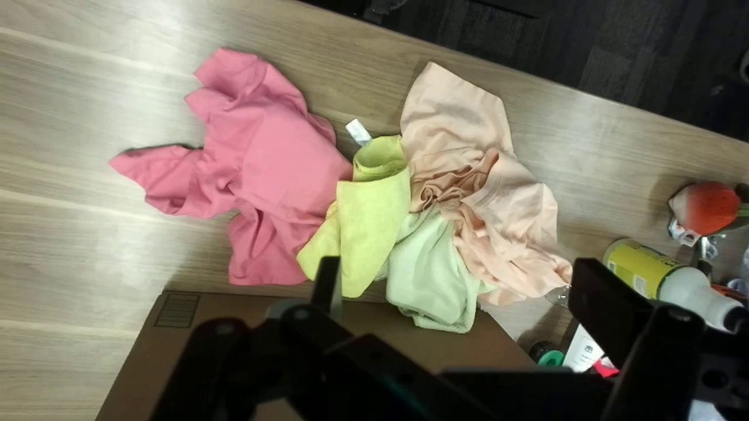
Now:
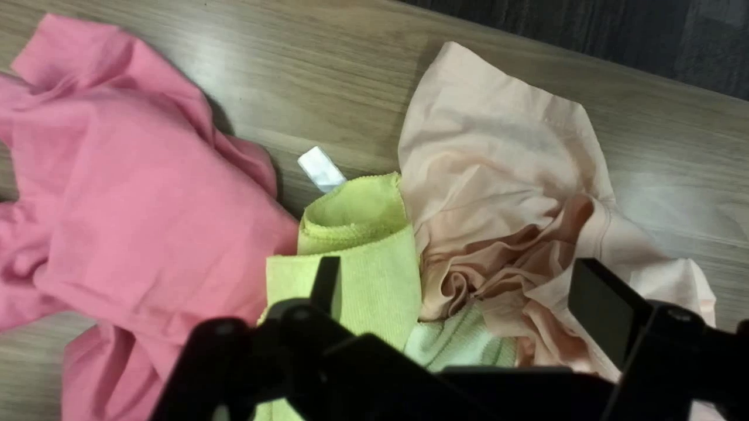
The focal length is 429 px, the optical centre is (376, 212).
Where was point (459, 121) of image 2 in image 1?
[434, 107]
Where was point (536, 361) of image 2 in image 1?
[463, 232]
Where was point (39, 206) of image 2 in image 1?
[216, 152]
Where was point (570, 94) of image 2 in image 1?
[495, 90]
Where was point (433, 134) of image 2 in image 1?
[420, 114]
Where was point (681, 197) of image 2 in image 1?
[549, 148]
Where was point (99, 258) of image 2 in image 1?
[262, 181]
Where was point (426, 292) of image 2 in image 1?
[412, 198]
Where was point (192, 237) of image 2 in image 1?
[302, 171]
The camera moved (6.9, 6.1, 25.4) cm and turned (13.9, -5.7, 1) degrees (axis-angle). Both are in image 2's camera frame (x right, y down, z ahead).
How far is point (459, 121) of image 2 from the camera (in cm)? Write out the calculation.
Match in image 1: (434, 107)
Lens distortion: small
Corrected for the turn = (434, 107) rotated by (-13.9, 5.7, -1) degrees = (475, 211)
Disparity in y = 211 - 121 = 90 px
Pixels from centre = 211 - 212 = -1 px
Depth = (focal length * move down - pixels from centre * move ahead) / disparity = (429 * 6.1 - (-1) * 25.4) / 90 = (2616.9 - (-25.4)) / 90 = 2642.3 / 90 = 29.4 cm
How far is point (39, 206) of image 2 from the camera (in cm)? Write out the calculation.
Match in image 1: (216, 152)
Lens distortion: small
Corrected for the turn = (216, 152) rotated by (-13.9, 5.7, -1) degrees = (264, 259)
Disparity in x = 264 - 39 = 225 px
Pixels from centre = 264 - 376 = -112 px
Depth = (focal length * move right - pixels from centre * move ahead) / disparity = (429 * 6.9 - (-112) * 25.4) / 225 = (2960.1 - (-2844.8)) / 225 = 5804.9 / 225 = 25.8 cm
